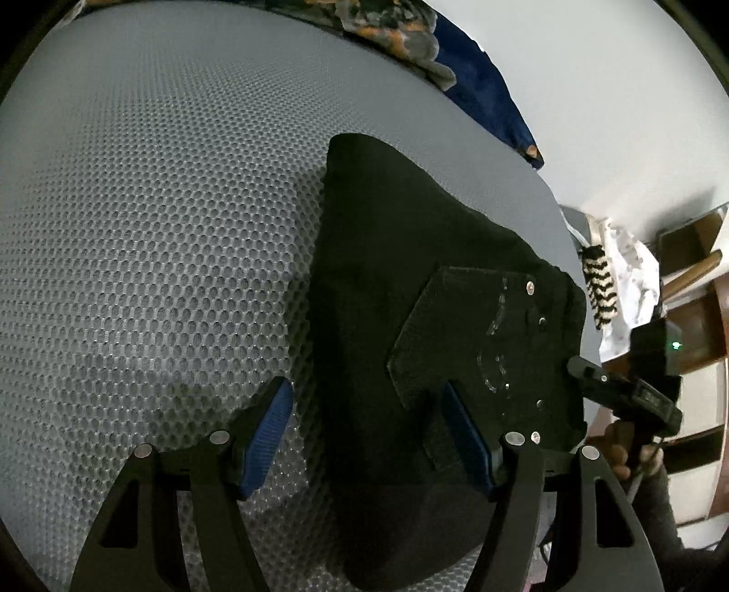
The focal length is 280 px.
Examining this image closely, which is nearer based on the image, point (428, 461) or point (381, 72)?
point (428, 461)

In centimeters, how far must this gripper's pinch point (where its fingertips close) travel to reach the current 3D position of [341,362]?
2.7

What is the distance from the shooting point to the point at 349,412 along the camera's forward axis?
106 mm

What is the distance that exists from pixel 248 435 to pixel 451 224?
136 mm

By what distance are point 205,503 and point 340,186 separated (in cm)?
13.3

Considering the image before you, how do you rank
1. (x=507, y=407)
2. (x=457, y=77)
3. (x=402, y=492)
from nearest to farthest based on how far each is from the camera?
(x=402, y=492) → (x=507, y=407) → (x=457, y=77)

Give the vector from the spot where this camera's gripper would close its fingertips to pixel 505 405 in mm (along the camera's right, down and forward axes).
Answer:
(85, 25, 17)

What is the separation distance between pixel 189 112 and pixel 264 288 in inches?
5.15

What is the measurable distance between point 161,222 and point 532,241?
0.421 m

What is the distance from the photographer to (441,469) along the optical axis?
11.3 cm

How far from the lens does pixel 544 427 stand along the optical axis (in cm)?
16.7

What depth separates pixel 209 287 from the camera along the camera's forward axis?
10.7 centimetres

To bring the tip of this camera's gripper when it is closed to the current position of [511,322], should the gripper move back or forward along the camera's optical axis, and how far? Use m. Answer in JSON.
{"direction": "forward", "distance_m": 0.029}

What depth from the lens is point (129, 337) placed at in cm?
8.2

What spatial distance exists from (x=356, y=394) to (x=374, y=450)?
0.083ft

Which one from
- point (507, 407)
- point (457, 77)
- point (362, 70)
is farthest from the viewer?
point (457, 77)

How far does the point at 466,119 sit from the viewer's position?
14.84 inches

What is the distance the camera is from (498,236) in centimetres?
15.4

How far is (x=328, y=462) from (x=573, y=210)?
3.659ft

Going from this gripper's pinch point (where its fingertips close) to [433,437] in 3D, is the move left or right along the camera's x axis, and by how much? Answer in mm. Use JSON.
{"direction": "right", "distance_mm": 32}

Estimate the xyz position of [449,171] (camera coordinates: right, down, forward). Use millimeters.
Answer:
(88, -141, 259)

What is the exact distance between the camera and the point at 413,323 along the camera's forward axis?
4.87 inches

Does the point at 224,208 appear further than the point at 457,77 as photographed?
No

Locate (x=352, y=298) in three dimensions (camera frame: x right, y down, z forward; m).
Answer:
(-0.005, -0.004, 0.114)

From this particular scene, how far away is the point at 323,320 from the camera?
114 millimetres

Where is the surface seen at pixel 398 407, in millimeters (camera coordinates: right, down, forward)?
(14, 43, 113)

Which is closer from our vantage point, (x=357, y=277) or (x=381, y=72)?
(x=357, y=277)
